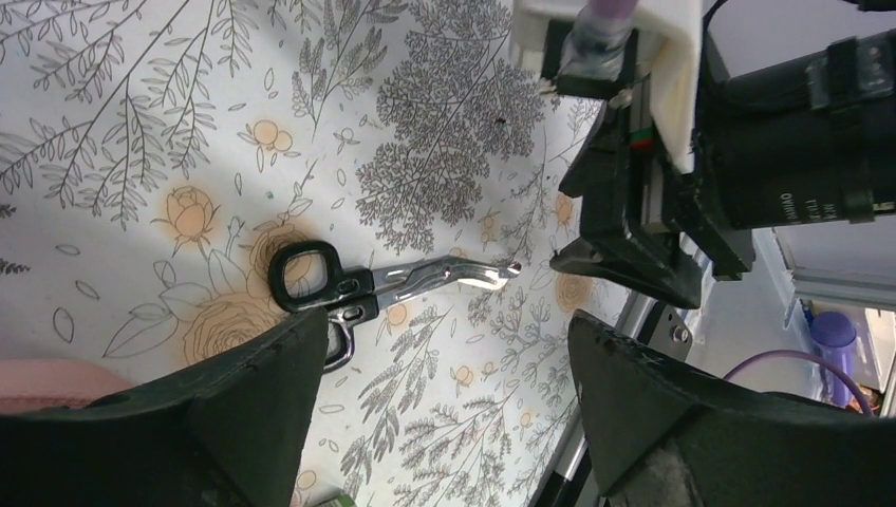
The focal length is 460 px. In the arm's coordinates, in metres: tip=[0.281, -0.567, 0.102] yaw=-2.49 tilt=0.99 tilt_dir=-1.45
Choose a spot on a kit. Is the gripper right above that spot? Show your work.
Kit: pixel (42, 375)
Spot straight below the gripper: (340, 288)
Error right in the image ≈ -0.106 m
Error up in the image ≈ -0.022 m
Image right, in the arm's axes = (cos(yaw), sin(yaw)) = (cos(-2.49), sin(-2.49)) = (-0.795, -0.606)
Image up, in the arm's axes = (-sin(yaw), cos(yaw)) = (0.606, -0.795)
Move = error right * image right + error up * image up = -0.106 * (-0.795, -0.606) + (-0.022) * (0.606, -0.795) = (0.071, 0.082) m
Target = tip + move = (0.281, -0.567) + (0.071, 0.082) = (0.352, -0.485) m
Length of the move = sqrt(0.071^2 + 0.082^2) = 0.108 m
Lined up (within 0.02 m)? 0.108 >= 0.02, so no
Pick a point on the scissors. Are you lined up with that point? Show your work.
Scissors: pixel (348, 288)
Spot straight below the gripper: (340, 288)
Error right in the image ≈ 0.004 m
Error up in the image ≈ -0.001 m
Image right, in the arm's axes = (cos(yaw), sin(yaw)) = (cos(-2.49), sin(-2.49)) = (-0.795, -0.606)
Image up, in the arm's axes = (-sin(yaw), cos(yaw)) = (0.606, -0.795)
Move = error right * image right + error up * image up = 0.004 * (-0.795, -0.606) + (-0.001) * (0.606, -0.795) = (-0.004, -0.002) m
Target = tip + move = (0.281, -0.567) + (-0.004, -0.002) = (0.277, -0.569) m
Length of the move = sqrt((-0.004)^2 + (-0.002)^2) = 0.004 m
Lined up (within 0.02 m)? 0.004 < 0.02, so yes
